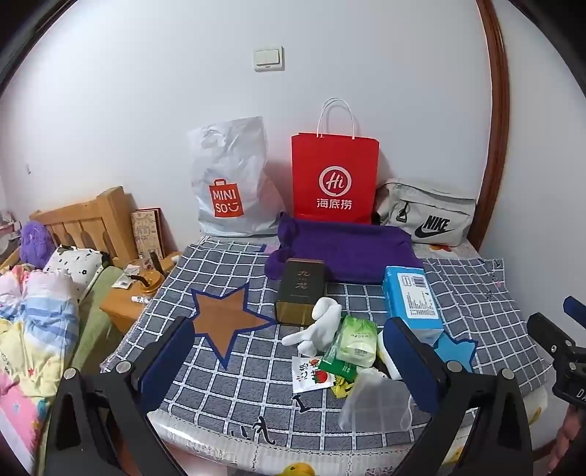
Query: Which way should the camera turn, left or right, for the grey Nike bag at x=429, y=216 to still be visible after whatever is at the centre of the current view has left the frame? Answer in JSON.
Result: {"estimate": "right"}
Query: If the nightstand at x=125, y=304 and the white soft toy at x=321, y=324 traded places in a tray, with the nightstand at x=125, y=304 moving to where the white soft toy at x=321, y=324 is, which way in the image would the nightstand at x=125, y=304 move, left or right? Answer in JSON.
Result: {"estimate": "right"}
